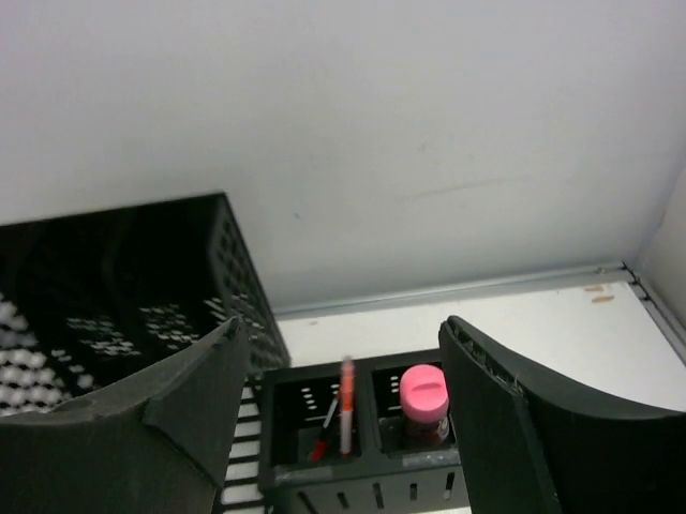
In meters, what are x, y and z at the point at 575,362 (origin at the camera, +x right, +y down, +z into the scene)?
(0.275, 0.124, 0.506)

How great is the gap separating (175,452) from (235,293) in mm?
284

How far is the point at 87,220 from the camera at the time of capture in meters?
0.362

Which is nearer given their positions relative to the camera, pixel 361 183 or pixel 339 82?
pixel 339 82

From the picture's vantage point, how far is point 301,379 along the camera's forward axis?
15.35 inches

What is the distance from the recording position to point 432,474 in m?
0.335

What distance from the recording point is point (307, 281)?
0.631m

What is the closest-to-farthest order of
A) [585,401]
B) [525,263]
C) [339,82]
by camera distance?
[585,401]
[339,82]
[525,263]

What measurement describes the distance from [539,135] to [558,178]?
0.074 meters

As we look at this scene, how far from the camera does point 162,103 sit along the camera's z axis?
1.429 ft

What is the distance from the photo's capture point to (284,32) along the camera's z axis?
0.397m

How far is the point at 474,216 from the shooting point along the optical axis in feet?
1.865

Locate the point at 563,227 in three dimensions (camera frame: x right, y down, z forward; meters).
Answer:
(0.302, -0.046, 0.589)

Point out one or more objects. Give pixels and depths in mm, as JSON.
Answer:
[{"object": "low black tray", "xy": [364, 412], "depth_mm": 360}]

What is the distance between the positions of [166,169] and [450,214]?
359 millimetres

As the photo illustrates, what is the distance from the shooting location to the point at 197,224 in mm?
377

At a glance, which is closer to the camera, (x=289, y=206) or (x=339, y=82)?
(x=339, y=82)

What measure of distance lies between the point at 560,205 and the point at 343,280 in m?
0.317
